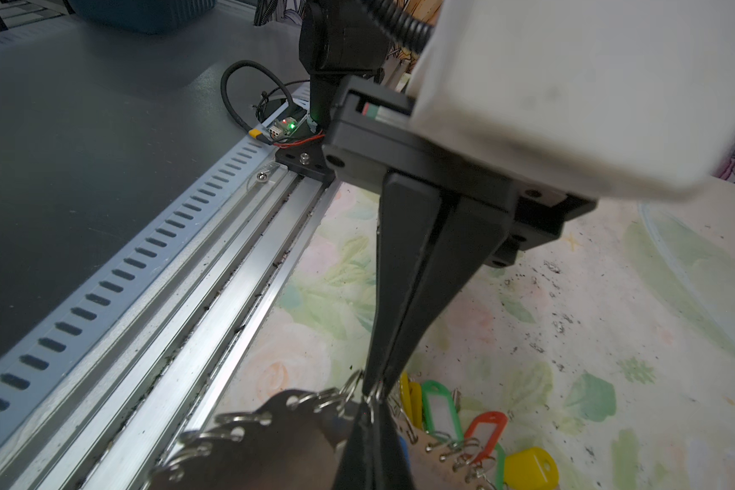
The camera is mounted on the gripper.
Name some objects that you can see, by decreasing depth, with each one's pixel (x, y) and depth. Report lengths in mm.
yellow plastic key tag: [416, 392], 196 mm
red plastic key tag: [487, 427], 195 mm
yellow plastic key tag: [441, 421], 184 mm

